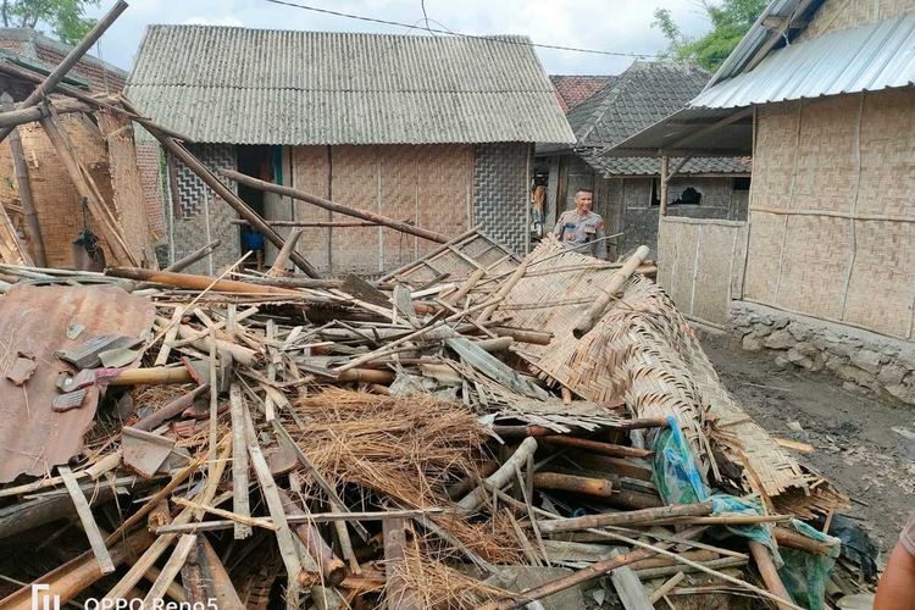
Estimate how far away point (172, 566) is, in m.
2.436
